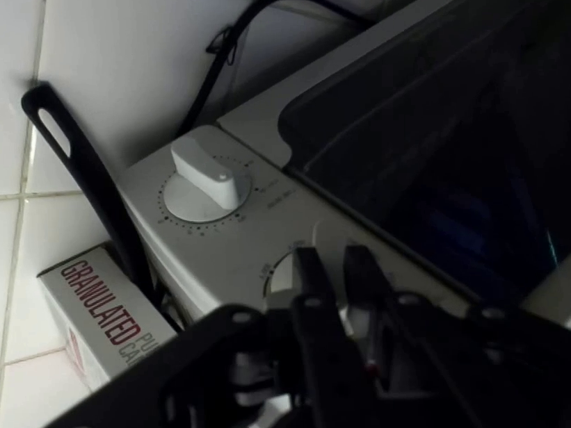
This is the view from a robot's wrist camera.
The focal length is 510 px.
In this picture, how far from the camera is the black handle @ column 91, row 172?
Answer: Close to 235 mm.
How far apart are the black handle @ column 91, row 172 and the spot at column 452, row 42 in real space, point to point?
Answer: 228 mm or so.
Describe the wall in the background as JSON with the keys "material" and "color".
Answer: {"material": "tile", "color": "white"}
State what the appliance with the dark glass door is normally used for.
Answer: Heating food
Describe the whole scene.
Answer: A white appliance with a dark glass door and white control knobs, which looks like a microwave, stands by a white tiled wall. Beside it are a box labelled "GRANULATED" and a utensil with a black handle, and a black cord runs behind. Dark gripper fingers reach in from the bottom, near the lower knob.
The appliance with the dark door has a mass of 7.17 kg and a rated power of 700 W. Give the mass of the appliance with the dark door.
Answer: 7.17 kg
